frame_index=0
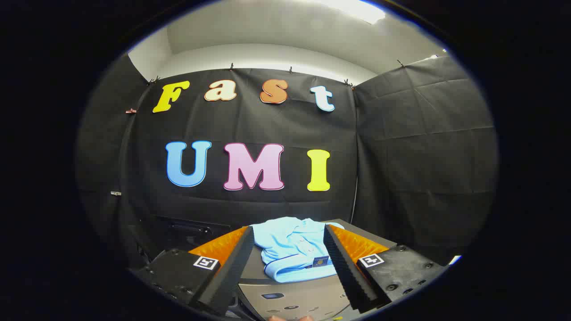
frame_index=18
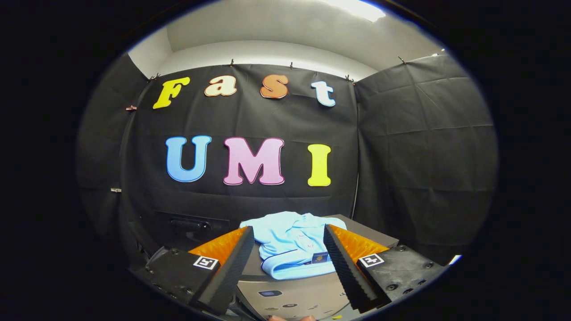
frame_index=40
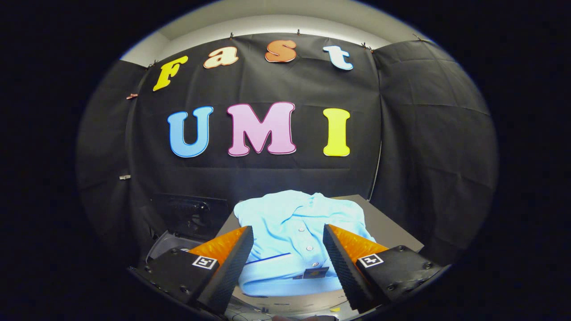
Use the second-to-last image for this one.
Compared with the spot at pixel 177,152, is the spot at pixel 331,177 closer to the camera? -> No.
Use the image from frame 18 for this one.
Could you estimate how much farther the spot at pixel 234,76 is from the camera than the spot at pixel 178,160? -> Looks like 14.8 centimeters.
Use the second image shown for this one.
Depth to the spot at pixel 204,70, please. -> The depth is 73.5 centimeters.
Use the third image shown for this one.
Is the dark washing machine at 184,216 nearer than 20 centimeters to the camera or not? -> No.
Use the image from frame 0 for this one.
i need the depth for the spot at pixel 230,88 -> Maybe 80.7 centimeters.
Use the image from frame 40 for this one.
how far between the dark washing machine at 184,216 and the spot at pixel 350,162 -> Roughly 83.7 centimeters.
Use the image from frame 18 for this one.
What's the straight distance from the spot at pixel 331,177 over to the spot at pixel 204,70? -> That's roughly 131.5 centimeters.
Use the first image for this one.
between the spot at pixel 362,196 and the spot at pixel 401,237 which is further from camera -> The spot at pixel 362,196 sits farther back.
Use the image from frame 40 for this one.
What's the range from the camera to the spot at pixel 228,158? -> It's about 67.3 centimeters away.
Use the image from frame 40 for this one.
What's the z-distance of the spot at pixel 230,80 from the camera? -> Roughly 61.3 centimeters.
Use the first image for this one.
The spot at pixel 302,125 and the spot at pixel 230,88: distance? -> My estimate is 58.1 centimeters.
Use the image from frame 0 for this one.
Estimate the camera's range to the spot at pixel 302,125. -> Depth: 90.4 centimeters.
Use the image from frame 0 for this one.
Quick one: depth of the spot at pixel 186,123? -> Depth: 69.6 centimeters.
